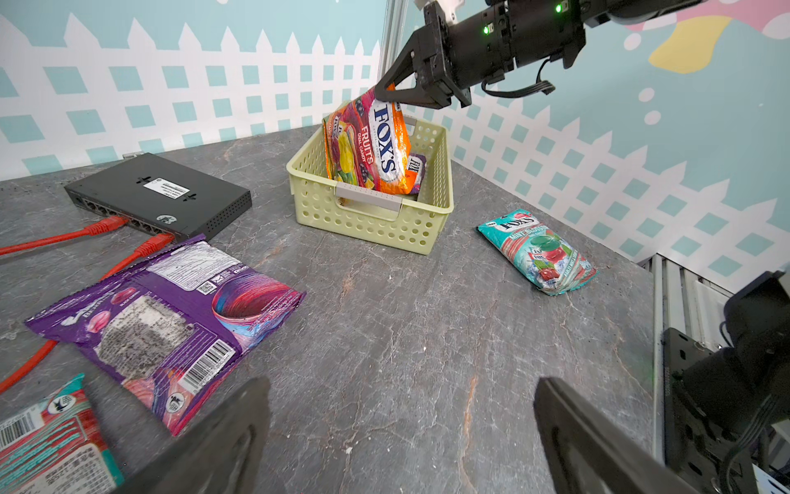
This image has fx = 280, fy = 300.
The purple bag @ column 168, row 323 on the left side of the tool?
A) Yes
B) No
A) Yes
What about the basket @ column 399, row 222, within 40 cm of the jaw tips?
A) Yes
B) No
A) Yes
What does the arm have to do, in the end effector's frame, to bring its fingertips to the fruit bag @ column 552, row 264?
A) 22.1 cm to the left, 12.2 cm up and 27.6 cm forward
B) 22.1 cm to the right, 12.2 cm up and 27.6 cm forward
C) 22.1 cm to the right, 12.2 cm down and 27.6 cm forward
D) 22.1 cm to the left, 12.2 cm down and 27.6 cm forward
C) 22.1 cm to the right, 12.2 cm down and 27.6 cm forward
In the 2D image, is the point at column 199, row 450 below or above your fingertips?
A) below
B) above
A) below
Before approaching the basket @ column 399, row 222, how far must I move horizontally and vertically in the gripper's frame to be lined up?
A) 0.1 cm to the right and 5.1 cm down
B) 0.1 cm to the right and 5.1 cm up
A) 0.1 cm to the right and 5.1 cm down
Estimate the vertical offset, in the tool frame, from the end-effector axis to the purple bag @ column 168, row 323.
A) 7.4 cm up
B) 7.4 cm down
B) 7.4 cm down
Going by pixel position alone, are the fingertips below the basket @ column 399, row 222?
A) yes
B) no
A) yes
